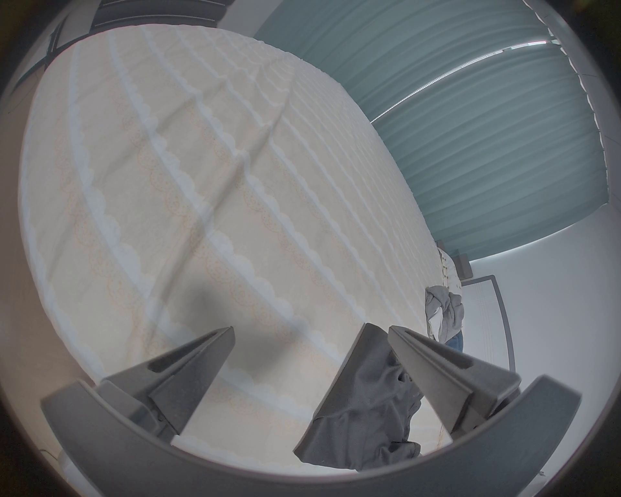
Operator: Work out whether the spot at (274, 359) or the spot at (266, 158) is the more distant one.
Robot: spot at (266, 158)
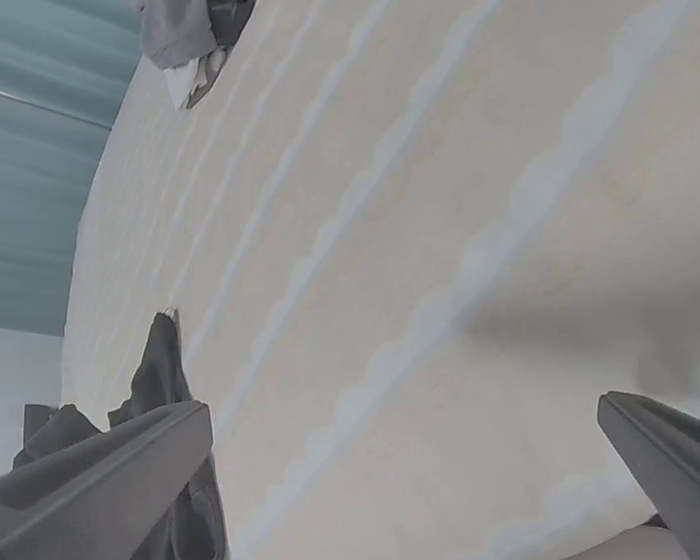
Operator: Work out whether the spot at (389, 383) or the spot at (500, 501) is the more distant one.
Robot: spot at (389, 383)
